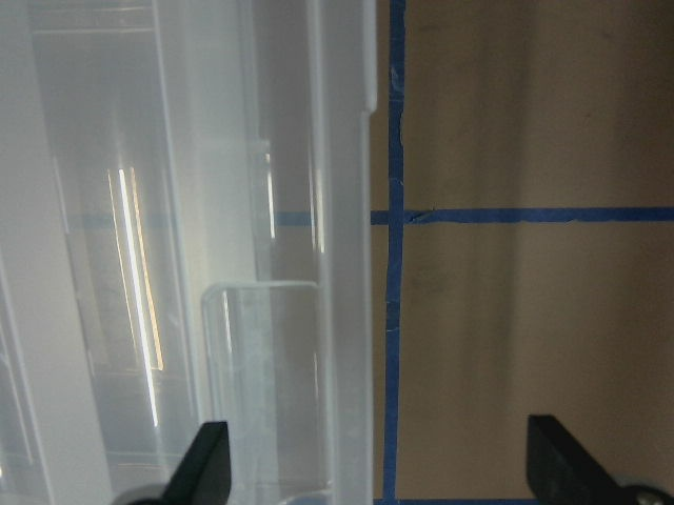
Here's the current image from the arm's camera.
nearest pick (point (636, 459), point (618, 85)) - Point (618, 85).
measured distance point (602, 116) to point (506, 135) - 63 mm.
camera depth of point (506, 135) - 320 mm.
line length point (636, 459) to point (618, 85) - 287 mm.
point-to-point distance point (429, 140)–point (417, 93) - 31 mm.
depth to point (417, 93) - 314 mm.
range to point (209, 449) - 127 mm.
